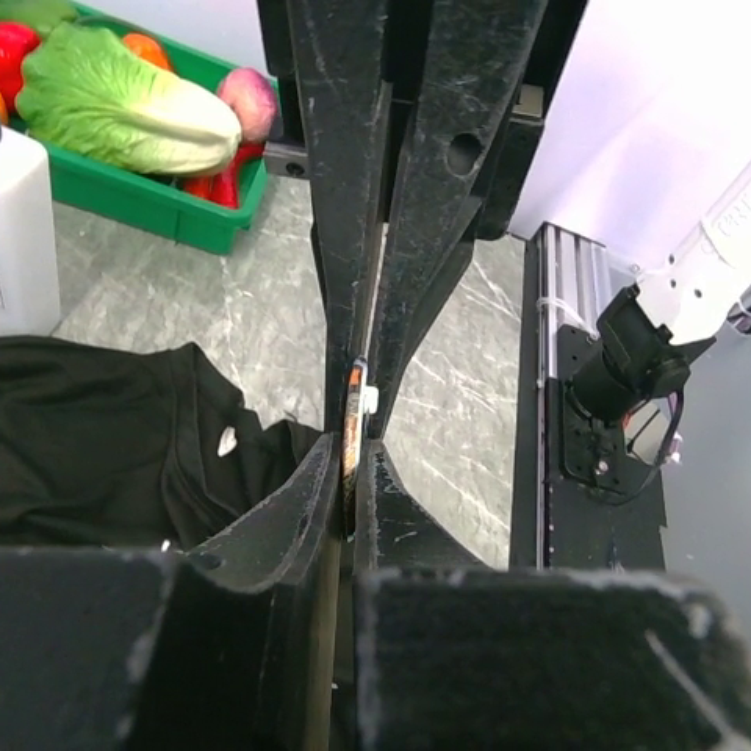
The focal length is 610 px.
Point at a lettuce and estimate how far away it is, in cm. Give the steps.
Position in the image: (93, 100)
Edge pixels: (109, 163), (146, 61)
Size in pixels = sqrt((146 - 109)^2 + (163 - 61)^2) = 109 px
Physical size ≈ 9.1 cm
Distance from the camera = focal length * physical size / size in pixels = 610 * 9.1 / 109 = 50.9 cm
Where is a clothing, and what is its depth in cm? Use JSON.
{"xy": [21, 438], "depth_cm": 41.1}
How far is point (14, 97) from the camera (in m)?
0.549
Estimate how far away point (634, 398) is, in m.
0.570
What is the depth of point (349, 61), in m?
0.122
